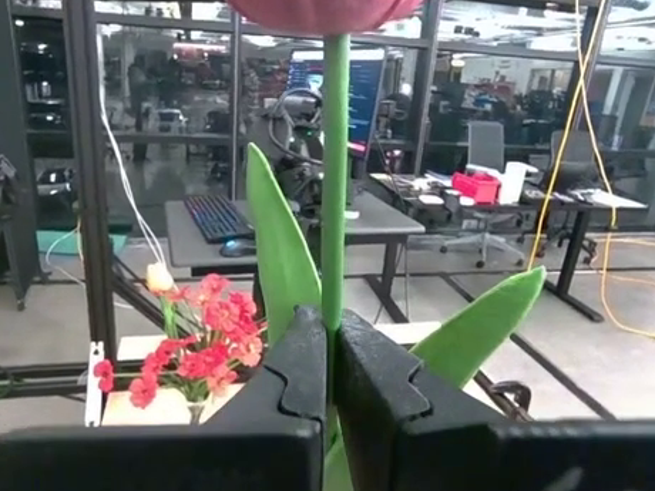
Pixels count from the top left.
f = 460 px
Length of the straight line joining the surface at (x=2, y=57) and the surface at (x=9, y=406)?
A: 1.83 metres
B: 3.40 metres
A: 1.83 metres
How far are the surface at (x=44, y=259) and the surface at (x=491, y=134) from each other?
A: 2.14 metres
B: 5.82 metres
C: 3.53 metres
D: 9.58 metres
C: 3.53 metres
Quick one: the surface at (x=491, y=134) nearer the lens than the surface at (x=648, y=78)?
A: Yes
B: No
A: Yes
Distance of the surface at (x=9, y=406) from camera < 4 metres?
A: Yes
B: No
A: Yes
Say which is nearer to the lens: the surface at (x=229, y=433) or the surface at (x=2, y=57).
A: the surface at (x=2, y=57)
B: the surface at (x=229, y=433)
B: the surface at (x=229, y=433)
